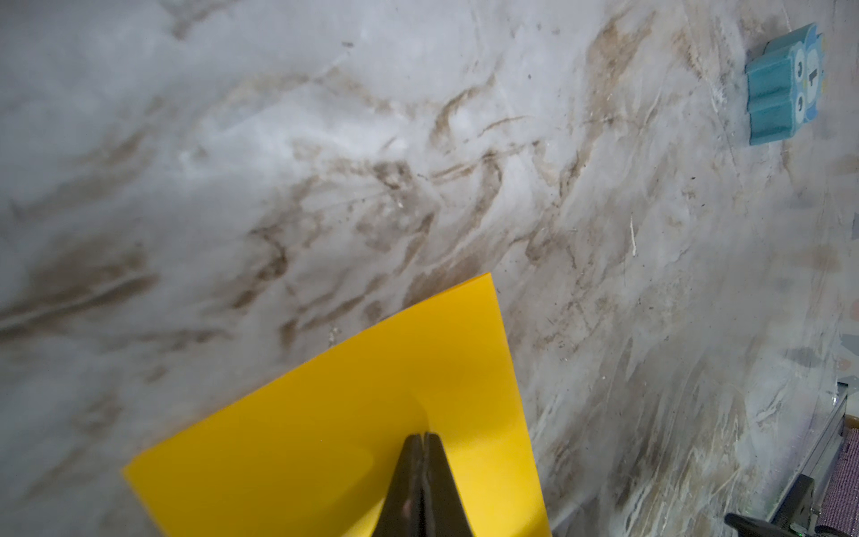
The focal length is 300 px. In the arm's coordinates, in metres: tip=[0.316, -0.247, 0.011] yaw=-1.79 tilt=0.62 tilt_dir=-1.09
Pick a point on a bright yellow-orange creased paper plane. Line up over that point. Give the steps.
Bright yellow-orange creased paper plane: pixel (282, 466)
Going straight down, the gripper lands at: (415, 450)
Offset right in the picture ≈ -0.039 m
Offset up in the picture ≈ 0.008 m, after correcting for the viewing angle (in raw pixels, the point is below the landing spot)
Picture right, in the arm's axes = (cos(yaw), sin(yaw)) = (cos(-1.79), sin(-1.79)) = (-0.217, -0.976)
Picture up, in the arm's axes = (-sin(yaw), cos(yaw)) = (0.976, -0.217)
Move = offset right × picture right + offset up × picture up = -0.039 × (-0.217, -0.976) + 0.008 × (0.976, -0.217) = (0.016, 0.036) m
Goal = tip + move = (0.316, -0.247) + (0.016, 0.036) = (0.332, -0.211) m
Distance to move = √(0.016² + 0.036²) = 0.039 m
Lined up before moving (within 0.02 m)? 0.039 ≥ 0.02, so no
